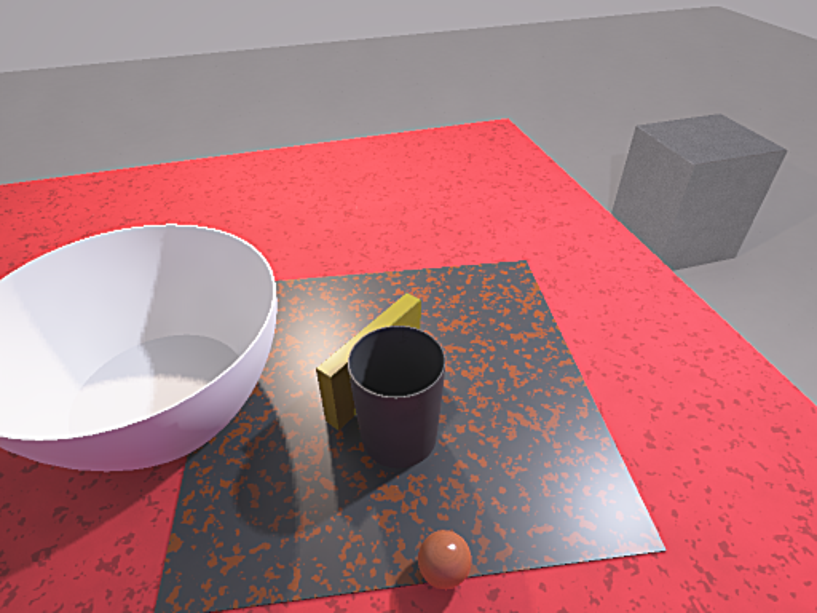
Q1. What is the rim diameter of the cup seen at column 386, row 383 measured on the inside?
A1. 7.2 centimetres

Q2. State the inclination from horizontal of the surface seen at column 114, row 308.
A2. 62°

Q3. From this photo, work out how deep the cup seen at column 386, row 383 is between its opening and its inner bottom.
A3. 9.5 centimetres

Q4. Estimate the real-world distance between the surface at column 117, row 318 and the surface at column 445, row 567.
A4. 39.9 centimetres

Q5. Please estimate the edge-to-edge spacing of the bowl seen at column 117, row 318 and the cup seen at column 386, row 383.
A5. 6.8 centimetres

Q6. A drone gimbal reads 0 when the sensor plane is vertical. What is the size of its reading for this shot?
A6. 42°

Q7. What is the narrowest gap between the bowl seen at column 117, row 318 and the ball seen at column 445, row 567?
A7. 17.4 centimetres

